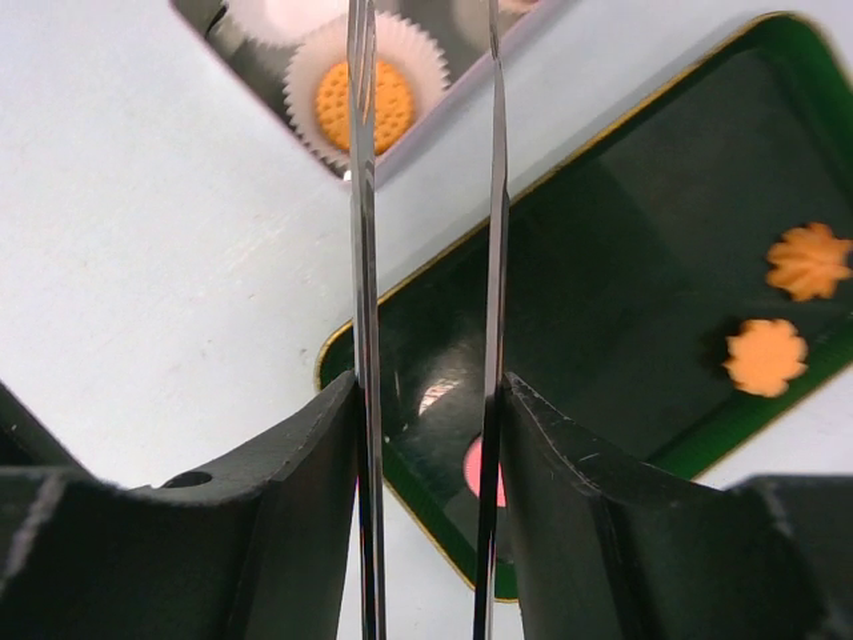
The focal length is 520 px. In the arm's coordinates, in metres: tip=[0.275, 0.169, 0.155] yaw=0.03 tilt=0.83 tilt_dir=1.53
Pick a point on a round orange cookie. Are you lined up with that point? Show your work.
Round orange cookie: at (395, 100)
Where the gripper would land if it went straight down: (414, 340)
Error right in the picture ≈ -0.008 m
Error up in the picture ≈ 0.121 m
Picture right, in the arm's axes = (cos(yaw), sin(yaw)) = (cos(0.03), sin(0.03)) = (1.000, 0.030)
Picture up, in the arm's axes = (-sin(yaw), cos(yaw)) = (-0.030, 1.000)
Move = error right · picture right + error up · picture up = -0.008 · (1.000, 0.030) + 0.121 · (-0.030, 1.000) = (-0.012, 0.121) m
Target = tip + move = (0.275, 0.169) + (-0.012, 0.121) = (0.263, 0.290) m
Distance to move = √((-0.012)² + 0.121²) = 0.122 m
Lined up (within 0.02 m)? 0.122 ≥ 0.02, so no
